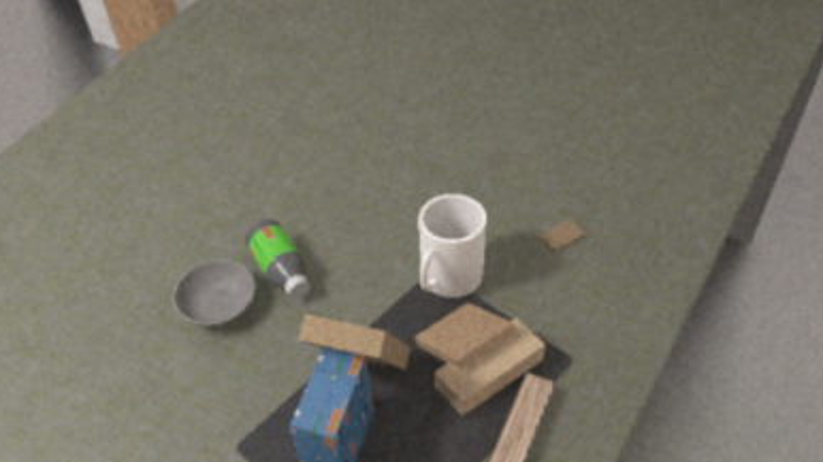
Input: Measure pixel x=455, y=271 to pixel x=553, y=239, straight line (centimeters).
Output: 17
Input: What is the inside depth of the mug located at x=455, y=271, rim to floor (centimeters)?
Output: 10
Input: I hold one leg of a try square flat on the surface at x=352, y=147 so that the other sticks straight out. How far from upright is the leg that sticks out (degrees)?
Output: 0
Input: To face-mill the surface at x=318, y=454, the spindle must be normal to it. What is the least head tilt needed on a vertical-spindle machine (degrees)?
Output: 90
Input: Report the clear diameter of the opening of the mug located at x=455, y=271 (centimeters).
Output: 7
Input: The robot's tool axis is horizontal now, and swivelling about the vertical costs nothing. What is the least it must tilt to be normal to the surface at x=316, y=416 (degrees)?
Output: 90
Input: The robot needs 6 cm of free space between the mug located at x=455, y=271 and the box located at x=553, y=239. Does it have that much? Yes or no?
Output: yes
